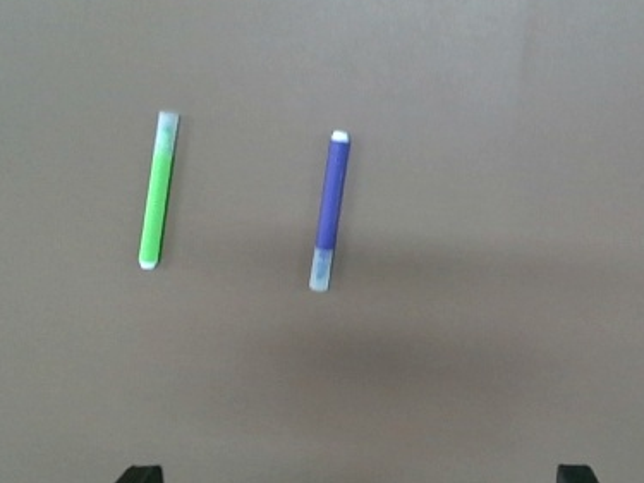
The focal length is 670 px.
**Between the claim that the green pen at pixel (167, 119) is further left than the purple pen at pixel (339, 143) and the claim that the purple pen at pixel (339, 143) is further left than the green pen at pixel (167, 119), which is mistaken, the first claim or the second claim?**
the second claim

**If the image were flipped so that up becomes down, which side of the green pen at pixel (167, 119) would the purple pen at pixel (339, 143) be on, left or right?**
right

